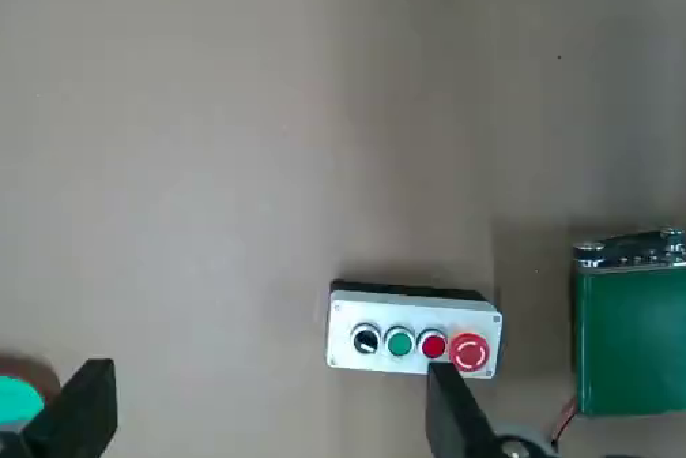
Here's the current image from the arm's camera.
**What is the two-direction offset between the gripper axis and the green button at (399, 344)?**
Right 97 mm, down 136 mm

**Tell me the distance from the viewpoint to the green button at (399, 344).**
About 516 mm

